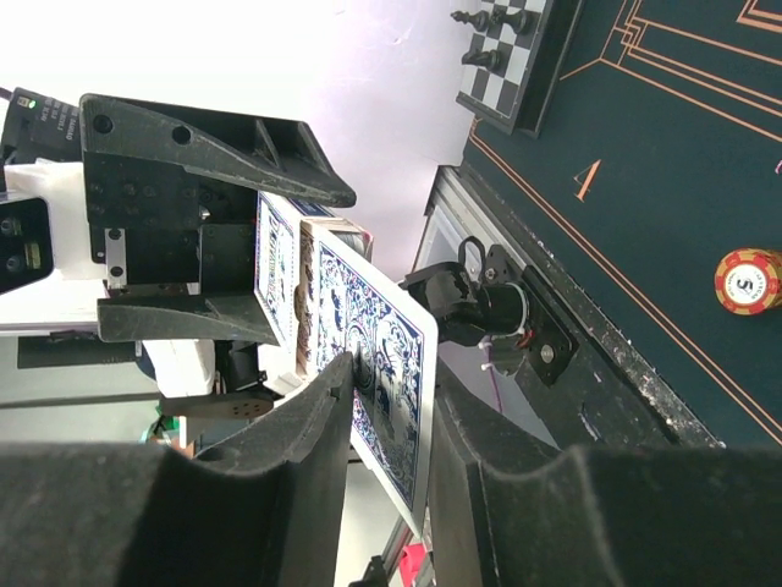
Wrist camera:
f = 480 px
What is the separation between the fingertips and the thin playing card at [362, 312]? About 2.0 centimetres straight-line.
